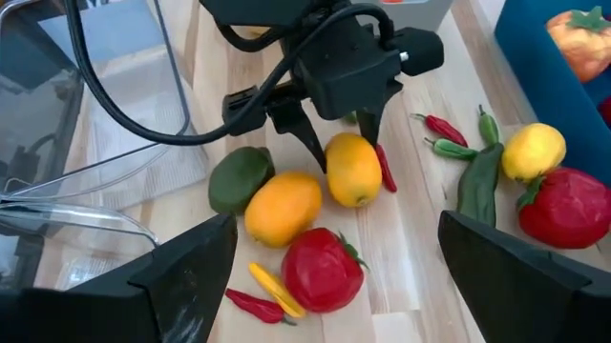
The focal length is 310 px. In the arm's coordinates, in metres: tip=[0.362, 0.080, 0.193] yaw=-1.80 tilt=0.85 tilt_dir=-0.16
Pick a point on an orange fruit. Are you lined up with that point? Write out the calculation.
Orange fruit: at (283, 207)
Spot straight below the gripper: (338, 286)
Error right in the picture: about -0.045 m
Error up in the picture: about 0.065 m
Picture right, in the arm's axes = (cos(yaw), sin(yaw)) = (cos(-1.80), sin(-1.80)) = (-0.227, -0.974)
Picture up, in the arm's axes = (-sin(yaw), cos(yaw)) = (0.974, -0.227)
Move = error right * picture right + error up * picture up = -0.045 * (-0.227, -0.974) + 0.065 * (0.974, -0.227) = (0.074, 0.029) m
Target = tip + move = (0.362, 0.080) + (0.074, 0.029) = (0.436, 0.109) m
Distance to move = sqrt(0.074^2 + 0.029^2) = 0.079 m
Lined up (within 0.02 m)? 0.079 >= 0.02, so no
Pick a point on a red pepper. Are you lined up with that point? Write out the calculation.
Red pepper: at (321, 270)
Spot straight below the gripper: (338, 286)
Error right in the picture: about -0.013 m
Error up in the picture: about 0.011 m
Picture right, in the arm's axes = (cos(yaw), sin(yaw)) = (cos(-1.80), sin(-1.80)) = (-0.227, -0.974)
Picture up, in the arm's axes = (-sin(yaw), cos(yaw)) = (0.974, -0.227)
Move = error right * picture right + error up * picture up = -0.013 * (-0.227, -0.974) + 0.011 * (0.974, -0.227) = (0.014, 0.010) m
Target = tip + move = (0.362, 0.080) + (0.014, 0.010) = (0.376, 0.090) m
Distance to move = sqrt(0.014^2 + 0.010^2) = 0.017 m
Lined up (within 0.02 m)? 0.017 < 0.02, so yes
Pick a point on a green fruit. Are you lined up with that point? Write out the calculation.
Green fruit: at (240, 178)
Spot straight below the gripper: (338, 286)
Error right in the picture: about -0.087 m
Error up in the picture: about 0.097 m
Picture right, in the arm's axes = (cos(yaw), sin(yaw)) = (cos(-1.80), sin(-1.80)) = (-0.227, -0.974)
Picture up, in the arm's axes = (-sin(yaw), cos(yaw)) = (0.974, -0.227)
Move = error right * picture right + error up * picture up = -0.087 * (-0.227, -0.974) + 0.097 * (0.974, -0.227) = (0.114, 0.063) m
Target = tip + move = (0.362, 0.080) + (0.114, 0.063) = (0.476, 0.143) m
Distance to move = sqrt(0.114^2 + 0.063^2) = 0.130 m
Lined up (within 0.02 m)? 0.130 >= 0.02, so no
